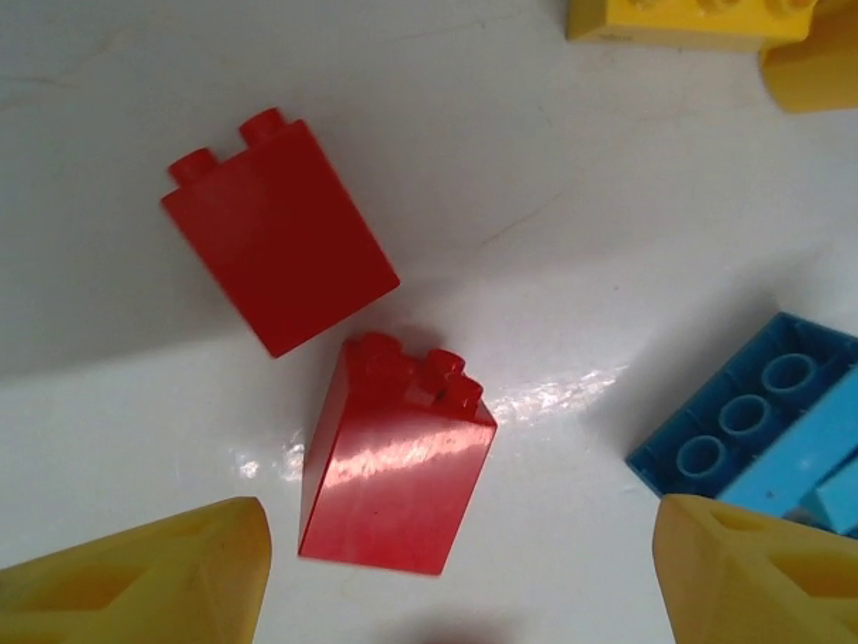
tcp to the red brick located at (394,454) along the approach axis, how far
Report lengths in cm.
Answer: 2.0 centimetres
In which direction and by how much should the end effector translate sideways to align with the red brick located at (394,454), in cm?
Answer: 1.3 centimetres left
